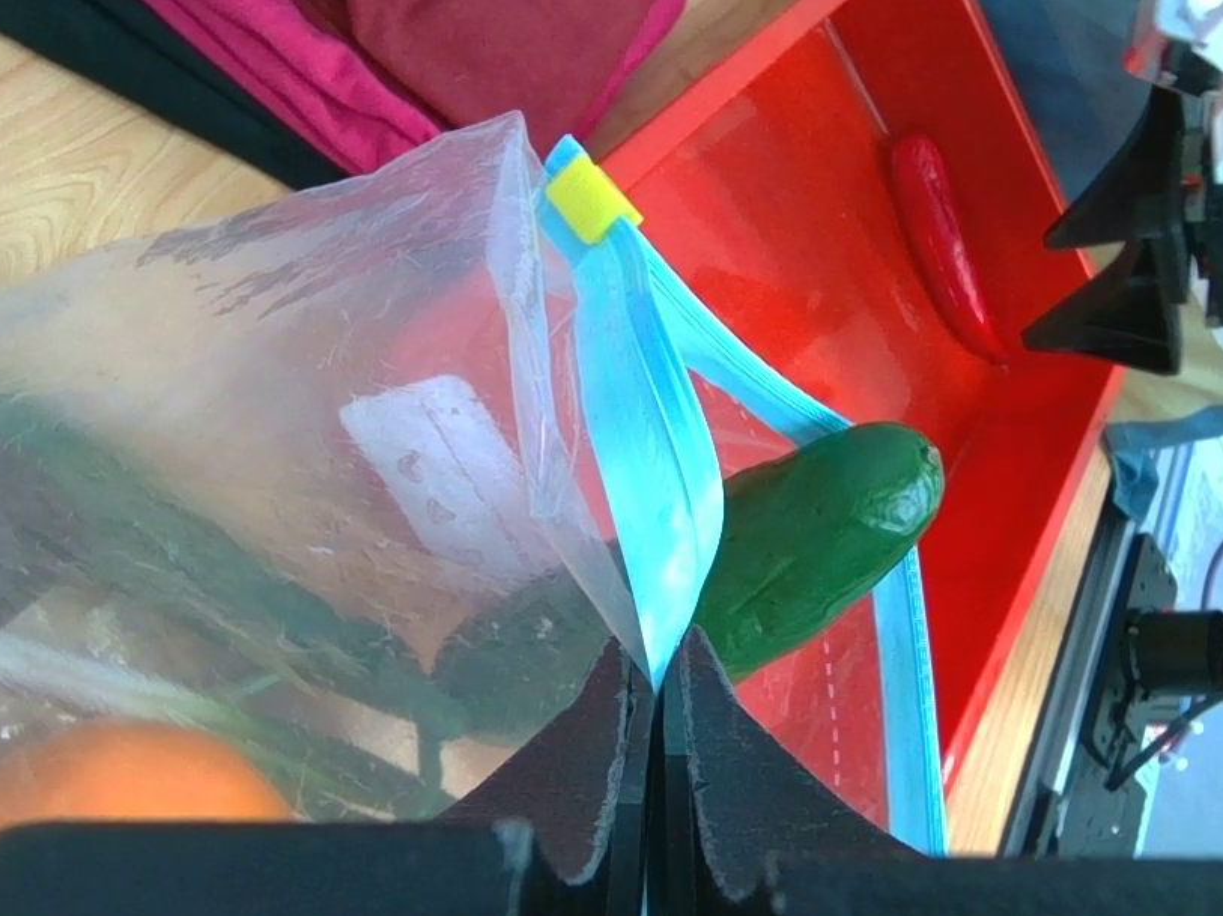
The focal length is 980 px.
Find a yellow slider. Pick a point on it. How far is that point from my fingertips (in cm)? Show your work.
Where the fingertips would meet: at (658, 649), depth ~ 14.9 cm
Yellow slider: at (590, 203), depth ~ 17.4 cm
Ahead = object depth - fingertip depth = 17.4 - 14.9 = 2.5 cm
Right of the fingertips ~ -1.2 cm
Down from the fingertips ~ -7.6 cm
Straight-line distance = sqrt(ahead**2 + right**2 + down**2) = sqrt(2.5**2 + (-1.2)**2 + (-7.6)**2) = 8.1 cm
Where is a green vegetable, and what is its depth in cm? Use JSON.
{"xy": [816, 539], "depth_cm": 21.8}
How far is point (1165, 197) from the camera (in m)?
0.420
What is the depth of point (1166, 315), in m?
0.455
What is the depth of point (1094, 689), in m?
0.686
